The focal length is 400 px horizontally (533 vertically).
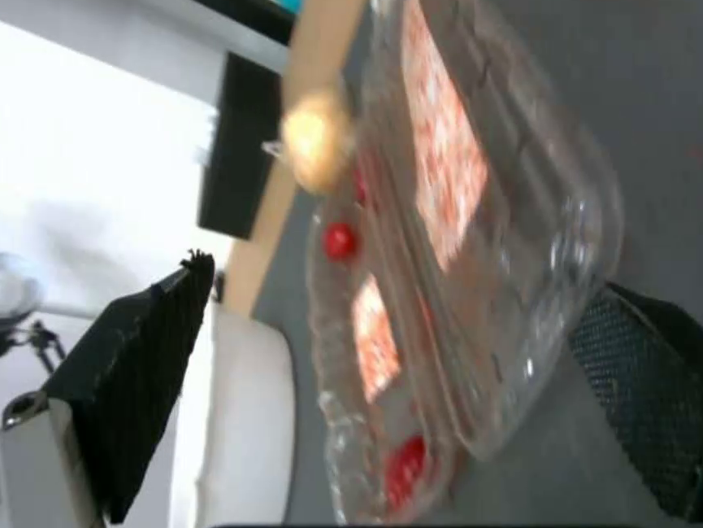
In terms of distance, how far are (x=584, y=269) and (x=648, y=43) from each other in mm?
66

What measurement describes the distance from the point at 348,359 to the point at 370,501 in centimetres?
7.6

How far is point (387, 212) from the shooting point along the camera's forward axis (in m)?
0.291

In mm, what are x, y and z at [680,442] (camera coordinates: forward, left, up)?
(75, -62, -25)

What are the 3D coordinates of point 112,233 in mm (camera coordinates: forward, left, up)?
(830, 508, 49)

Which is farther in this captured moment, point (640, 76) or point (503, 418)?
point (503, 418)

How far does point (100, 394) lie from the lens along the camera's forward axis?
0.244 ft

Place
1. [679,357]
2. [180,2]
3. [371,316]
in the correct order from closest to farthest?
[679,357] → [371,316] → [180,2]

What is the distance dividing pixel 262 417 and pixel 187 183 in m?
0.550

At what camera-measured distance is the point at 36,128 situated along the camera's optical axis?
2.198 ft

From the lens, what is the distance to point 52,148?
2.286ft

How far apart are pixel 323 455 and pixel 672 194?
281mm

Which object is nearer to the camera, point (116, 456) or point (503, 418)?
point (116, 456)

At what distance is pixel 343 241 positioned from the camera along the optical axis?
1.046 feet

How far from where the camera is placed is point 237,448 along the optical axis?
346 millimetres

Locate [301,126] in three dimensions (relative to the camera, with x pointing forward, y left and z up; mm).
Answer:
(363, 46, 95)

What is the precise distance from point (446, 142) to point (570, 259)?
0.339 feet

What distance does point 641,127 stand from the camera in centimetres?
14.5

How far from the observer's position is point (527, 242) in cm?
18.2

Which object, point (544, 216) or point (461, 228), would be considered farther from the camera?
point (461, 228)

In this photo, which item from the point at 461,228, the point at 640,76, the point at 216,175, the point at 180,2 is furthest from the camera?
the point at 180,2

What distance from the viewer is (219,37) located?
2.772 feet
